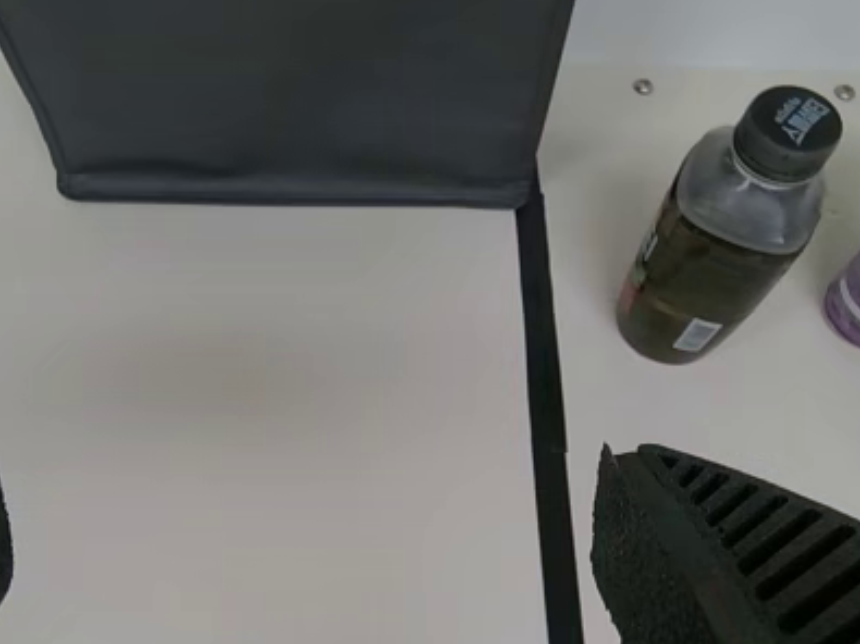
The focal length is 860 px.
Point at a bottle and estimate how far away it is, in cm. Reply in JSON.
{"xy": [741, 209], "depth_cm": 38.3}
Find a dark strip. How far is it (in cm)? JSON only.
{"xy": [538, 296], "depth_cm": 51.7}
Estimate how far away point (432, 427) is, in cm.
47.8
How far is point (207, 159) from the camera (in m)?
0.518
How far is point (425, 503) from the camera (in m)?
0.458
